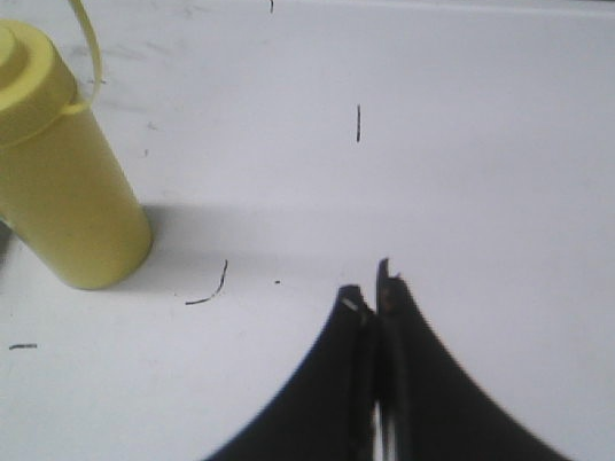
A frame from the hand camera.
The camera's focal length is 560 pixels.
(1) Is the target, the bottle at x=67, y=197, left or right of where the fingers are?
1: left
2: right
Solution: 1
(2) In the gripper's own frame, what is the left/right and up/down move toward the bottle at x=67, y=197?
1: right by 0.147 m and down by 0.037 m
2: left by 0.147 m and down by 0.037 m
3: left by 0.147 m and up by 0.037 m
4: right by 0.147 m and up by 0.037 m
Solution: 2
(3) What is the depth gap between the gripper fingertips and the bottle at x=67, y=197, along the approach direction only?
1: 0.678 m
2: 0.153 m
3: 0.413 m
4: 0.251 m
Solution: 2
